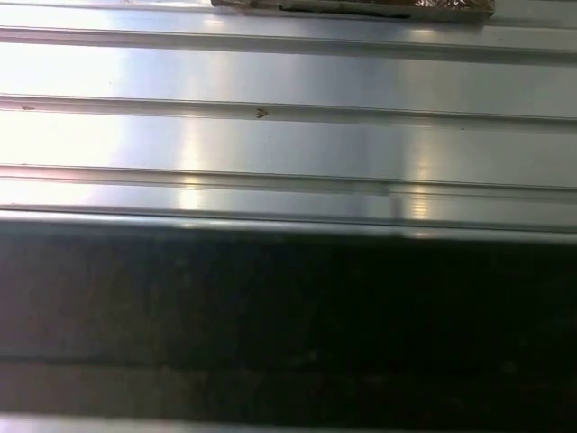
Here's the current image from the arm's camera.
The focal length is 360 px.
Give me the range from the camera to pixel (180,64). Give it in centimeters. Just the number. 20.5
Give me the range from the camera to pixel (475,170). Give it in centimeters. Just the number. 19.9
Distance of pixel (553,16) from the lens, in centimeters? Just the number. 20.8
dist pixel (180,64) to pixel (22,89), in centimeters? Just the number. 9.1
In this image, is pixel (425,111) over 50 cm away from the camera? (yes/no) No.
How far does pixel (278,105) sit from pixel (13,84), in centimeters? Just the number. 15.1
